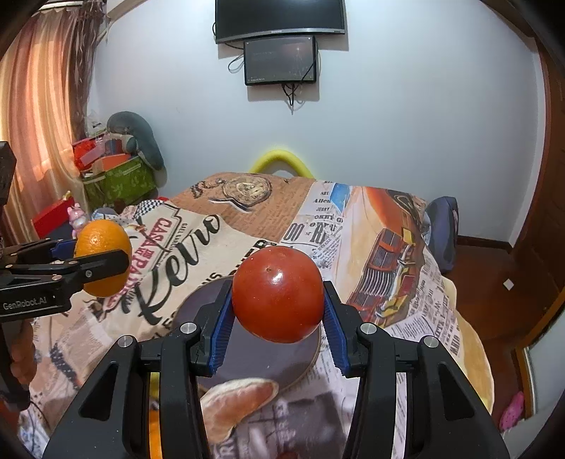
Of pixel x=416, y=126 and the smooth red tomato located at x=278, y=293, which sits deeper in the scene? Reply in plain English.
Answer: Comparing the smooth red tomato located at x=278, y=293 and pixel x=416, y=126, the more distant object is pixel x=416, y=126.
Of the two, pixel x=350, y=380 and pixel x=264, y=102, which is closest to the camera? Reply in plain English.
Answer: Measured from the camera, the closer of pixel x=350, y=380 and pixel x=264, y=102 is pixel x=350, y=380.
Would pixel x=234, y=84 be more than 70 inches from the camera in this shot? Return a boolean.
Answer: False
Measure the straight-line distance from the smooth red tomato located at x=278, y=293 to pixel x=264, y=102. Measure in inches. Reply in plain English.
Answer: Measured in 3D, the distance from the smooth red tomato located at x=278, y=293 to pixel x=264, y=102 is 50.5 inches.
